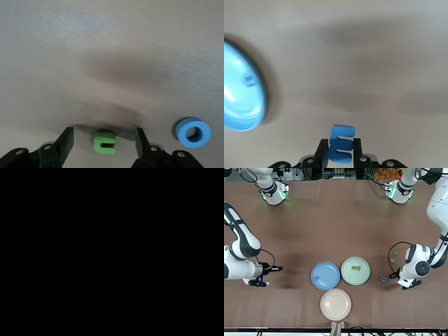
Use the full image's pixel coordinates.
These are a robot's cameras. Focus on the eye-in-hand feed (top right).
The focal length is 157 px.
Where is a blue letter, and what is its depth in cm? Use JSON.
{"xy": [340, 144], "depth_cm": 14.4}
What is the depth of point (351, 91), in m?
0.242
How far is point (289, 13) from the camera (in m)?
0.222
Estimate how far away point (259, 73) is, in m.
0.281
